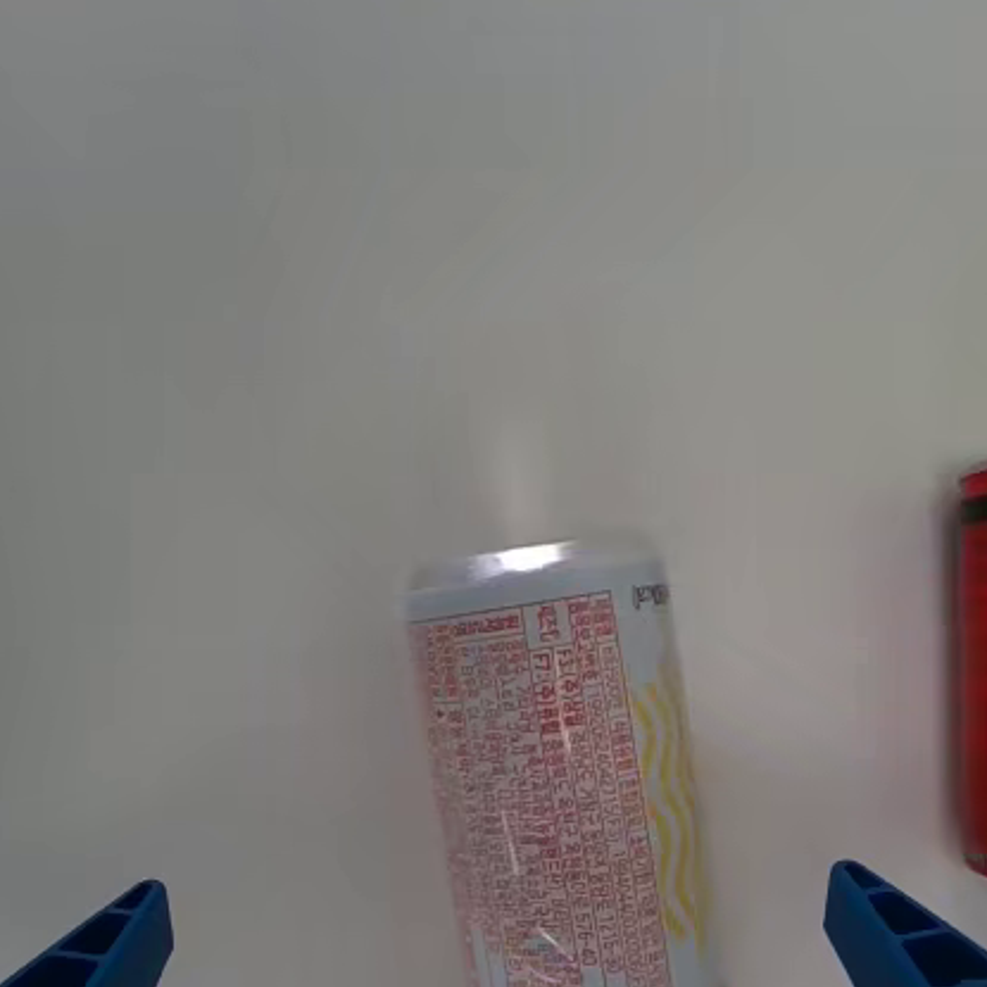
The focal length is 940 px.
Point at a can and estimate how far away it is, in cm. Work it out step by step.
Position in the image: (552, 717)
Opposite edges: (459, 929), (710, 890)
Span in the image = sqrt((710 - 459)^2 + (929 - 890)^2) = 254 px
True span ≈ 4.8 cm
Distance = focal length * true span / span in the image = 940 * 4.8 / 254 = 17.8 cm
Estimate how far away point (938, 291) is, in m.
0.25
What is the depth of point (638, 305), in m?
0.22
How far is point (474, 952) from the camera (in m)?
0.18
